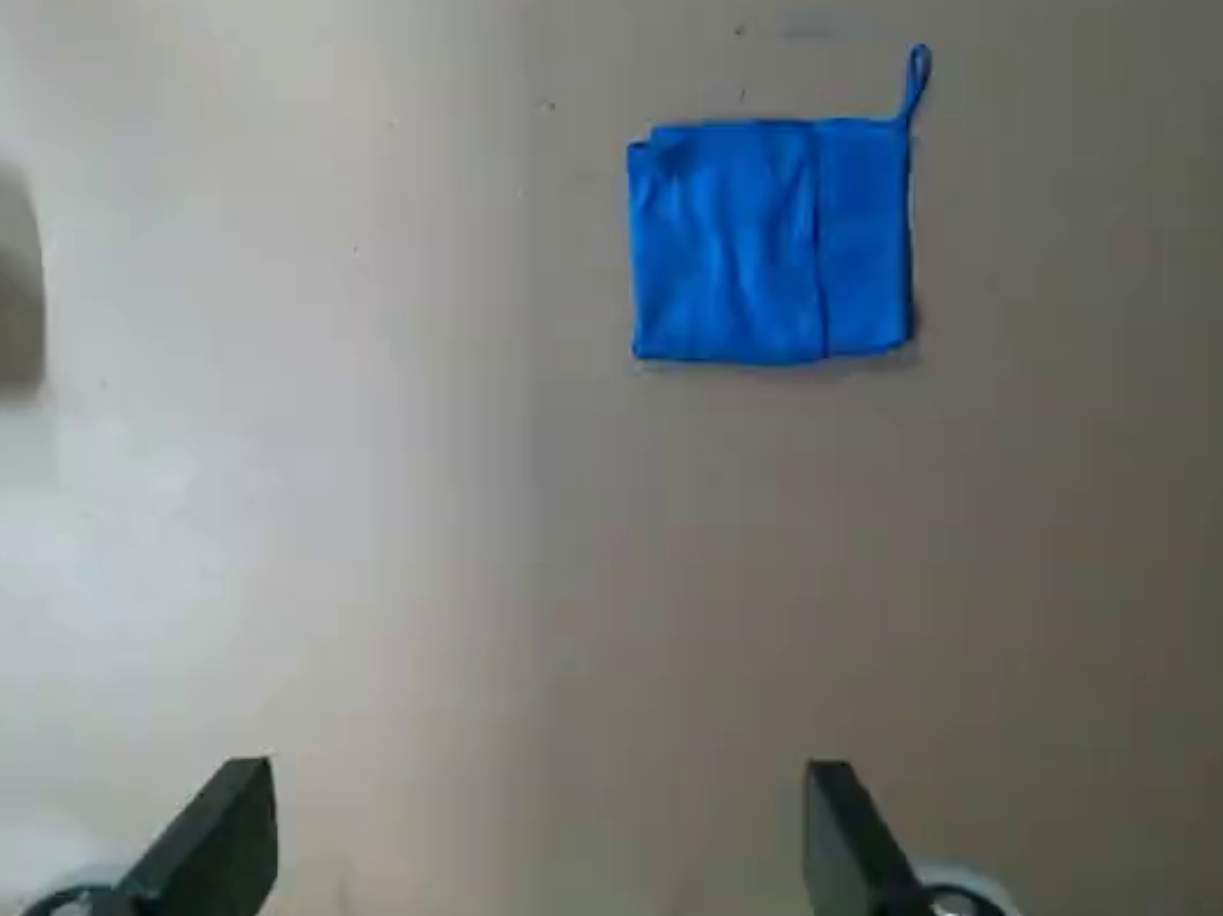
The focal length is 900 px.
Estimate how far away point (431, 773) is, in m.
0.633
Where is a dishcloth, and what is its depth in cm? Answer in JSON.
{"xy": [773, 244], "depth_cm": 55.4}
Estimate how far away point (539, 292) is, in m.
0.575
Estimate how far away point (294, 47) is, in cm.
55.8
